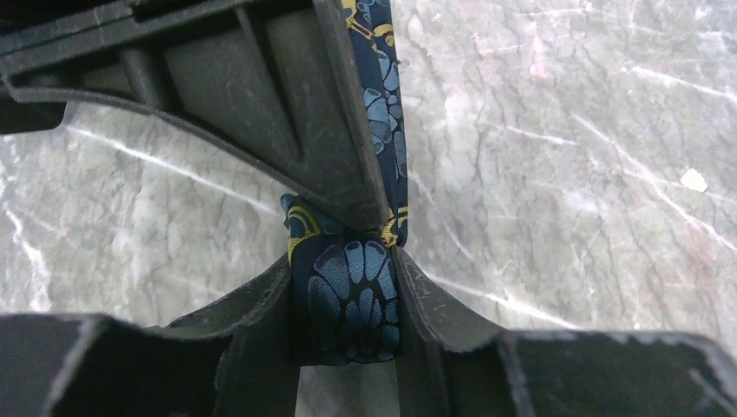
- estimated depth of pixel (330, 98): 118 millimetres
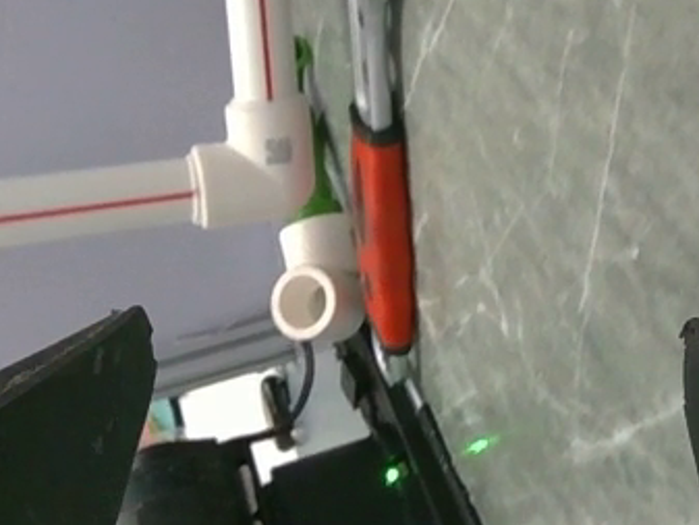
- estimated depth of pixel (193, 372): 761 millimetres
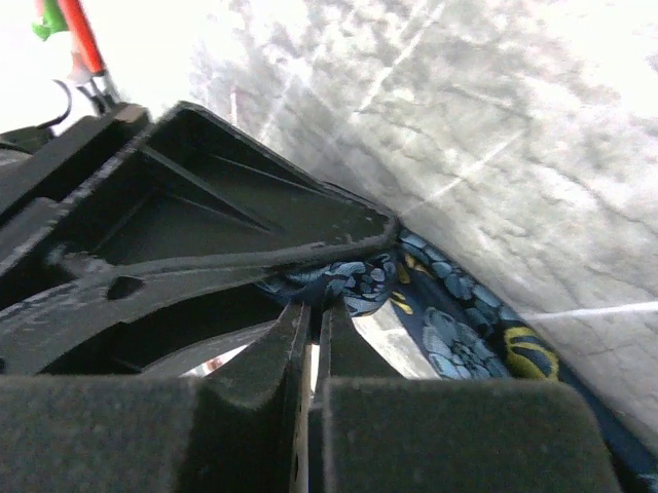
- estimated depth of pixel (243, 165): 150 millimetres
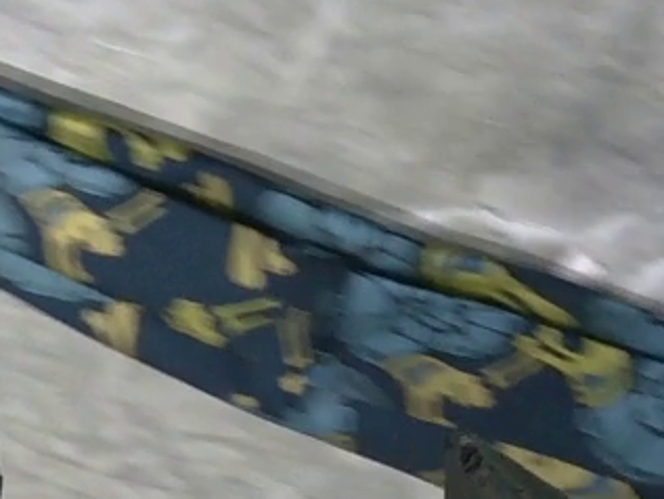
- estimated depth of pixel (587, 359): 220 millimetres
